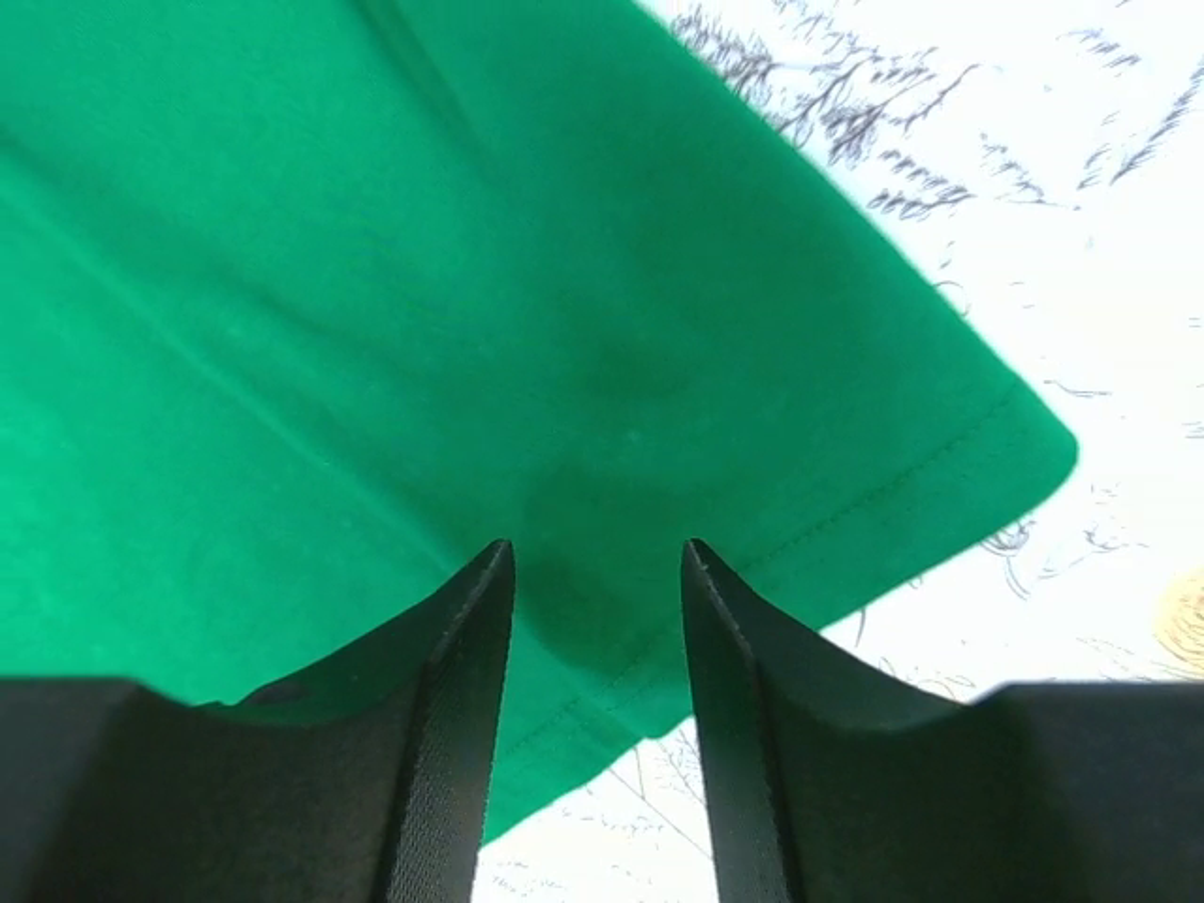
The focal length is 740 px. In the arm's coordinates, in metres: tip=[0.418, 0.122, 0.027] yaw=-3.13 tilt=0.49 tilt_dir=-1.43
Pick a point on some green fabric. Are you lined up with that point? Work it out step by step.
Green fabric: at (382, 286)
Where the gripper would land: (600, 525)
Offset right in the image ≈ -0.042 m
Offset up in the image ≈ 0.050 m
Image right, in the arm's axes = (cos(yaw), sin(yaw)) = (cos(-3.13), sin(-3.13)) = (-1.000, -0.012)
Image up, in the arm's axes = (-sin(yaw), cos(yaw)) = (0.012, -1.000)
Move = offset right * image right + offset up * image up = -0.042 * (-1.000, -0.012) + 0.050 * (0.012, -1.000) = (0.043, -0.049) m
New position = tip + move = (0.418, 0.122) + (0.043, -0.049) = (0.461, 0.073) m
Distance to move = sqrt(0.043^2 + (-0.049)^2) = 0.065 m
Lined up (within 0.02 m)? 0.065 >= 0.02, so no
